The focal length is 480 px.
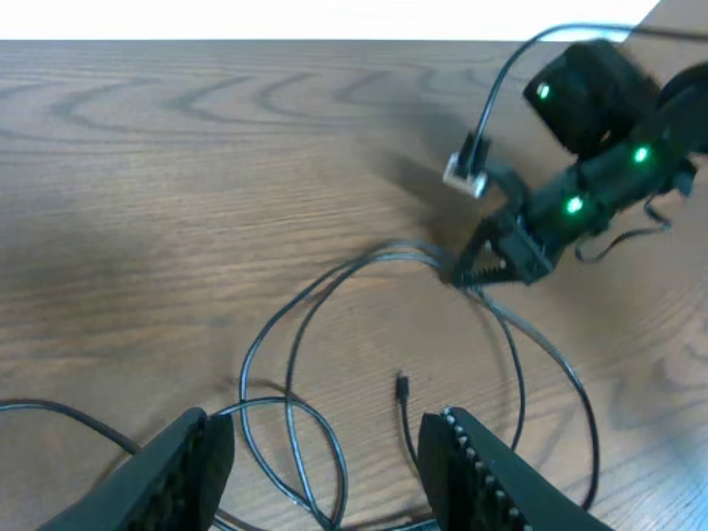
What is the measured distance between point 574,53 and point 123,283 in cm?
39.4

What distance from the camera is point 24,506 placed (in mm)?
292

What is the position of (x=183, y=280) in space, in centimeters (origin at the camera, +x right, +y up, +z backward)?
(-14.6, -1.3, -40.3)

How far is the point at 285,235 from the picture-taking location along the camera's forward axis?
18.24 inches

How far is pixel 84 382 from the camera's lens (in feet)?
1.108

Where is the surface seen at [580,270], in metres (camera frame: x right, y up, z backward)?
(0.273, -0.006, -0.594)

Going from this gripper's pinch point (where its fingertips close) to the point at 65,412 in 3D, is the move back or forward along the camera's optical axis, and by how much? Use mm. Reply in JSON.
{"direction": "forward", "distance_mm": 228}

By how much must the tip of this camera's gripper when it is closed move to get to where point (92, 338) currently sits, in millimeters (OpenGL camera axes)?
(-194, -22, -259)

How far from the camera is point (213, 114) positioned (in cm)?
50.3

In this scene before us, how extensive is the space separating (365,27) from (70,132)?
0.406 metres

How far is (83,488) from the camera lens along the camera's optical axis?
307 mm

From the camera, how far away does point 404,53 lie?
2.248 feet

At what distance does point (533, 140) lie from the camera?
0.693 meters

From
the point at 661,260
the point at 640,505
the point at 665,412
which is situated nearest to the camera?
the point at 640,505

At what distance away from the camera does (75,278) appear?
370 mm

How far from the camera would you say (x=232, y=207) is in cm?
45.7

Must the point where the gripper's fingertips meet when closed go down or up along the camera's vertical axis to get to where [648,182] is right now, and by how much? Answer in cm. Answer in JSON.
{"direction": "up", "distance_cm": 9.4}

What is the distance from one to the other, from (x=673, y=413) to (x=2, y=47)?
791 millimetres

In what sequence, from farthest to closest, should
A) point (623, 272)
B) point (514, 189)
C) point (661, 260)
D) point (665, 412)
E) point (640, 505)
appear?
point (661, 260), point (623, 272), point (665, 412), point (640, 505), point (514, 189)

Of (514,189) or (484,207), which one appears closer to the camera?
(514,189)

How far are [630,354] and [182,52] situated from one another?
612 mm

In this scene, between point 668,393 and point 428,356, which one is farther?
point 668,393

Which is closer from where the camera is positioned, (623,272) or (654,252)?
(623,272)

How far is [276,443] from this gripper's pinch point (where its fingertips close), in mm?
298

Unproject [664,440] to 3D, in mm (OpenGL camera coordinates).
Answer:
(322, -182, -512)

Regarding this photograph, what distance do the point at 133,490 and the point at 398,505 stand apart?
36.4 cm

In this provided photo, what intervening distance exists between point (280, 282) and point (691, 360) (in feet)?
1.642
